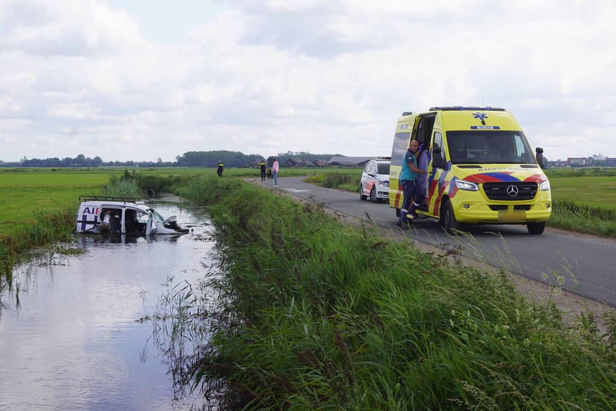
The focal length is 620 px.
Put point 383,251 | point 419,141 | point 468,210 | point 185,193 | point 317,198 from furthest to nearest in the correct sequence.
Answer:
point 185,193
point 317,198
point 419,141
point 468,210
point 383,251

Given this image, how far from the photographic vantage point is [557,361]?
13.7ft

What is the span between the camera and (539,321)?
15.2 feet

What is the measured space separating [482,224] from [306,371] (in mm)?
9824

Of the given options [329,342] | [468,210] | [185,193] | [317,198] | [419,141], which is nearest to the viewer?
[329,342]

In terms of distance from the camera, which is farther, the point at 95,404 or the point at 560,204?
the point at 560,204

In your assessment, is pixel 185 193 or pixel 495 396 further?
pixel 185 193

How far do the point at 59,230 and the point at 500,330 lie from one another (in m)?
19.1

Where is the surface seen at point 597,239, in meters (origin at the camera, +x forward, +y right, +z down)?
(13.22, 6.19, 0.72)

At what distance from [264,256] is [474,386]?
6221 mm

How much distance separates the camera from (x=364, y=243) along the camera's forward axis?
8.09 m

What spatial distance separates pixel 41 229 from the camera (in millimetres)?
18891

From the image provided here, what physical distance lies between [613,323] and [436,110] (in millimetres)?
11554

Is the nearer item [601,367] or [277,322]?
[601,367]

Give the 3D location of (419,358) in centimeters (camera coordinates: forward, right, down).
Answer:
(454, 82, 113)

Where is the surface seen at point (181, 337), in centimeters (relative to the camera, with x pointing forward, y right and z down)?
(859, -176, 184)

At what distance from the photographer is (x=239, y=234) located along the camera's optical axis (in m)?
14.4

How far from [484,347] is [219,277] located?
27.2 ft

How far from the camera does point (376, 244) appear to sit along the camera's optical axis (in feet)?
25.3

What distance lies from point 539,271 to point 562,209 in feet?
31.8

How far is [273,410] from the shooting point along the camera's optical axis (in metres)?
5.35

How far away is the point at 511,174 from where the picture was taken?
13.3 meters

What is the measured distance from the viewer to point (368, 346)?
17.5ft
